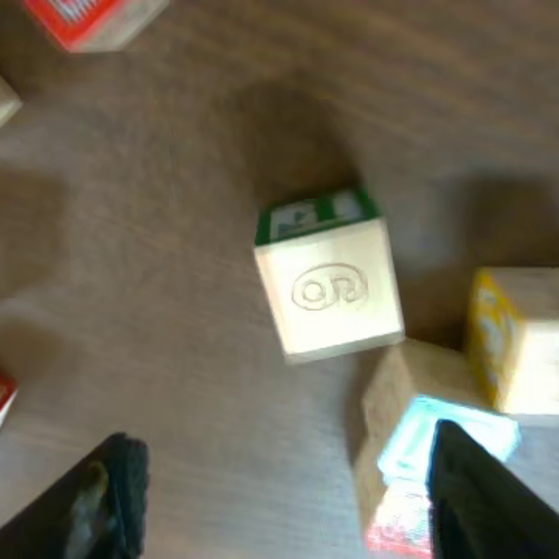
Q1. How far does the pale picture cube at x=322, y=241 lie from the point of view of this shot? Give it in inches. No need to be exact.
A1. That's 5 in.

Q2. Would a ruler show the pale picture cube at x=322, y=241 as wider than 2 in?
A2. no

